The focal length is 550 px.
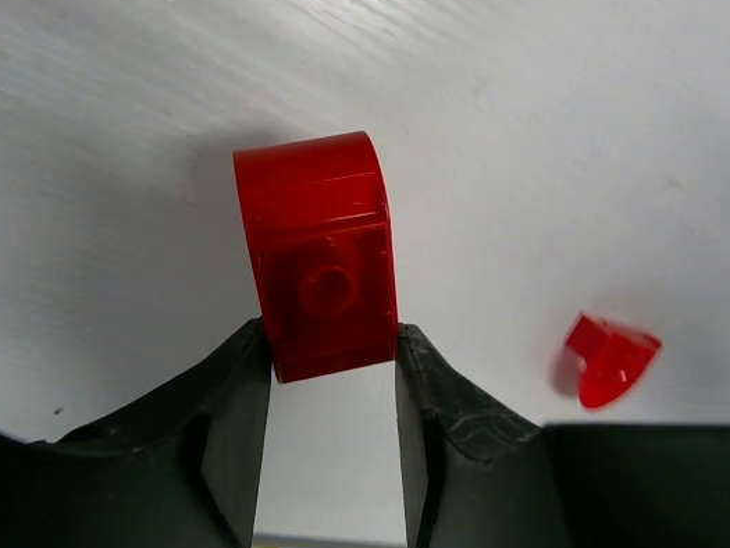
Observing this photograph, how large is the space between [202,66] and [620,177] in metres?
0.160

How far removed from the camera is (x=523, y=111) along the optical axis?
0.189 m

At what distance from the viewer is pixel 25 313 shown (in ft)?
0.538

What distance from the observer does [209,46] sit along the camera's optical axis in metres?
0.149

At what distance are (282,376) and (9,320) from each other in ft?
0.307

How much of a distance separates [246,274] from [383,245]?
2.86 inches

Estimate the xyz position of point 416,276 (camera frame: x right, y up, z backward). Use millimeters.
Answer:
(19, -1, -204)

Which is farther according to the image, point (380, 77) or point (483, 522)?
point (380, 77)

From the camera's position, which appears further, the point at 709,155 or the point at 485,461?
the point at 709,155

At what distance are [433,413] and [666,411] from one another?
26.4 centimetres

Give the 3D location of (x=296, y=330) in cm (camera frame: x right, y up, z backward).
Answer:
(-1.6, -1.3, -12.9)

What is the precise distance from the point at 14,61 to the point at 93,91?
0.75 inches

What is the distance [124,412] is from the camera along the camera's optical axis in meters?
0.086

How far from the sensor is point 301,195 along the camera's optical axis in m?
0.117

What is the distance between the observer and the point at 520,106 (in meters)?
0.187

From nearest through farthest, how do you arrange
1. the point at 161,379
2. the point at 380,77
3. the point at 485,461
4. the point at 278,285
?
the point at 485,461, the point at 278,285, the point at 380,77, the point at 161,379

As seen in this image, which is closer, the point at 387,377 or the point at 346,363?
the point at 346,363

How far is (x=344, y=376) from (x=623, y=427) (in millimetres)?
184

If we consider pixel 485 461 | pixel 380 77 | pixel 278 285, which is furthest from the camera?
pixel 380 77

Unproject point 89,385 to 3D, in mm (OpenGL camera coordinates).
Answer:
(-93, -38, -181)

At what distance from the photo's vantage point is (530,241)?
21.4 cm

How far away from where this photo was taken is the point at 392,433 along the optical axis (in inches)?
9.29

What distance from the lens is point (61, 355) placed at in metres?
0.173
